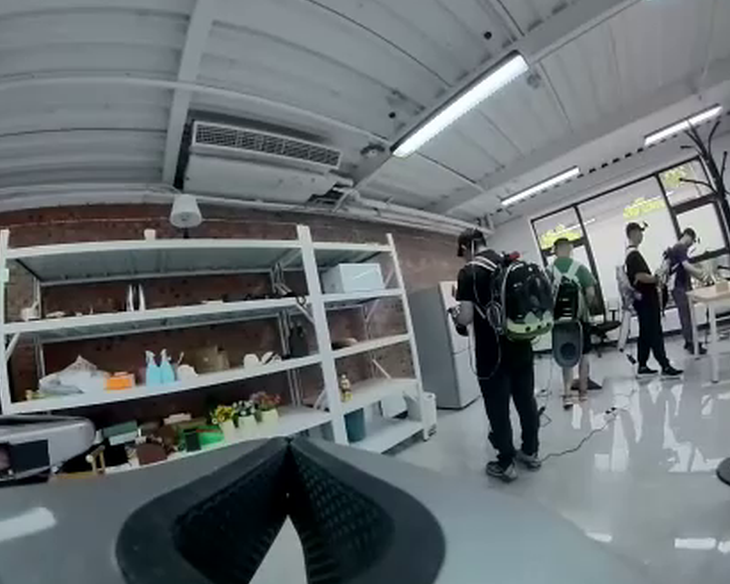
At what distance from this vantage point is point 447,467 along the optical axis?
1.714m

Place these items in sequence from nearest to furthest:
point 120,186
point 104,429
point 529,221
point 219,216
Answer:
point 104,429 < point 120,186 < point 219,216 < point 529,221

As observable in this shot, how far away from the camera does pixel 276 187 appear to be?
220.0 centimetres

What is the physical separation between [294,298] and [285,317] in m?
0.583

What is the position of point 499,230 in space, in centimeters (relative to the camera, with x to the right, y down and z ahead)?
(266.9, -121.8, 533.5)

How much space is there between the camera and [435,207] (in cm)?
427.1

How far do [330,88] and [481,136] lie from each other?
177.0cm

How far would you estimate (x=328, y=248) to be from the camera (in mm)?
1988

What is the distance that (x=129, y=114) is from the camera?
47.77 inches

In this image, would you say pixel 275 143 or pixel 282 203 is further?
pixel 282 203

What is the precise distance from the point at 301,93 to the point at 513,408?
3332 mm

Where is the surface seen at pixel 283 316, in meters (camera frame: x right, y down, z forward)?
(-0.665, 0.196, 2.161)

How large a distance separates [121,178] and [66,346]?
1511mm

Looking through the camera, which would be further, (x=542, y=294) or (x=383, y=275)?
(x=383, y=275)

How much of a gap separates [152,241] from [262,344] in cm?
119.4

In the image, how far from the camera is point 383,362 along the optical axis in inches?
116.35

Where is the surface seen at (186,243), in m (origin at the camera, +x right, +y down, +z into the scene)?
(-0.965, -0.296, 1.273)

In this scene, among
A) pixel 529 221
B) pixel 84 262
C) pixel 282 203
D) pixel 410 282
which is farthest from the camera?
pixel 529 221

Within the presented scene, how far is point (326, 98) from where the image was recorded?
179.7 cm

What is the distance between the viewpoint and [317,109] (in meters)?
1.876

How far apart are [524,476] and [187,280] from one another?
2.679m

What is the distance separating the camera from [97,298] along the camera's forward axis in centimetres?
129.1

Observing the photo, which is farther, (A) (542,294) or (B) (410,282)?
(B) (410,282)
